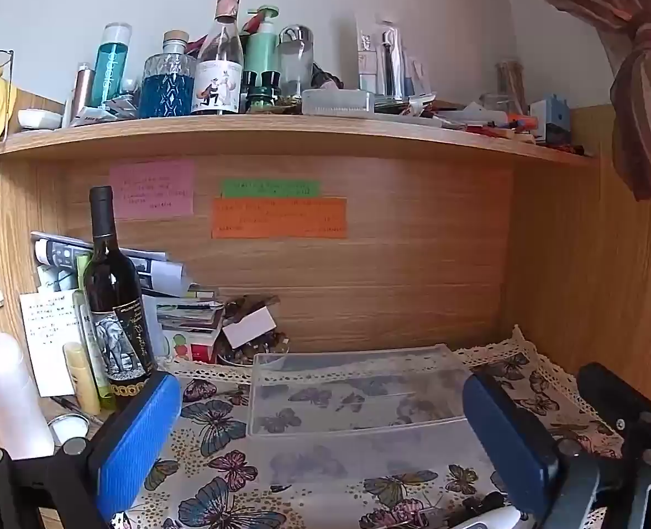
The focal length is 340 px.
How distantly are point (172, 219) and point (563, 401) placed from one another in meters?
0.654

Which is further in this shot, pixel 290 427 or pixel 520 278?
pixel 520 278

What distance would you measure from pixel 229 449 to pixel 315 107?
35.0 cm

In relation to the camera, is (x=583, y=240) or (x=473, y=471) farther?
(x=583, y=240)

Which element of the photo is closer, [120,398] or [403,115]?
[403,115]

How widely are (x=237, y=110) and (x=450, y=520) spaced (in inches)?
17.40

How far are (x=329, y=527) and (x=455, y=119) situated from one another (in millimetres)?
436

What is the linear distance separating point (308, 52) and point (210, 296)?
1.172 feet

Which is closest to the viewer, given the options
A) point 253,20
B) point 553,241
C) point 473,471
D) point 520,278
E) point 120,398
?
point 473,471

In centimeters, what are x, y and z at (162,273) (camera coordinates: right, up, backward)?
(-19.8, -1.0, -38.0)

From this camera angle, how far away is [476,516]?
0.708 ft

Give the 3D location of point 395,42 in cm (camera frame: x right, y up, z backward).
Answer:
(10.6, 33.8, -42.8)

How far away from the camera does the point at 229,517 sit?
228 millimetres

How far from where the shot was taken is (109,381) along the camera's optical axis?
1.063 feet

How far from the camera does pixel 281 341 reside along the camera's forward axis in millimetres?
491

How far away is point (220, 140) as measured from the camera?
33.7cm

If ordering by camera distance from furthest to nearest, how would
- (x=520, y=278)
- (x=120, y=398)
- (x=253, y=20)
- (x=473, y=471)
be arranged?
(x=520, y=278)
(x=253, y=20)
(x=120, y=398)
(x=473, y=471)

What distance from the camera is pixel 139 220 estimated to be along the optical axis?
1.544ft

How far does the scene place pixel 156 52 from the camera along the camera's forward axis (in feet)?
1.414

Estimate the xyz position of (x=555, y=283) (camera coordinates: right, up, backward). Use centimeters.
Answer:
(36.0, -2.7, -44.3)

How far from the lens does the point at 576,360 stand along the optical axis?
38.3 cm

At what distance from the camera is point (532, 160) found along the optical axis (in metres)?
0.360

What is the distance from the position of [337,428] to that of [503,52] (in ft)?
2.368
